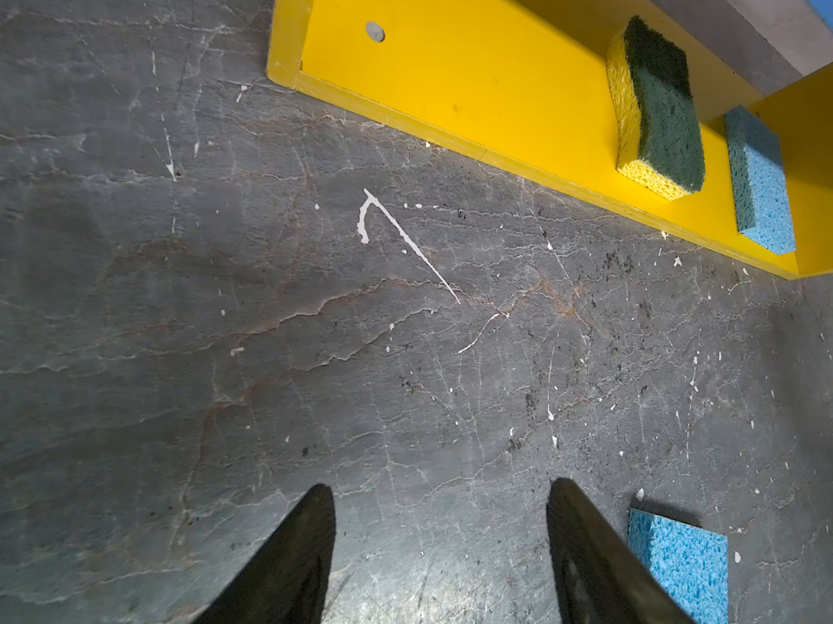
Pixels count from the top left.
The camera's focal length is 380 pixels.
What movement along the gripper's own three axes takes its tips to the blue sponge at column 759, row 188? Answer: 29 cm right; 2 cm up; 28 cm forward
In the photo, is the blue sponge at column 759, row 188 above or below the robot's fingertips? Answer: above
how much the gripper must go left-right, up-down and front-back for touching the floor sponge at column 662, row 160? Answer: 15 cm right; 5 cm up; 20 cm forward
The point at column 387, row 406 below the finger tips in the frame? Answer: no
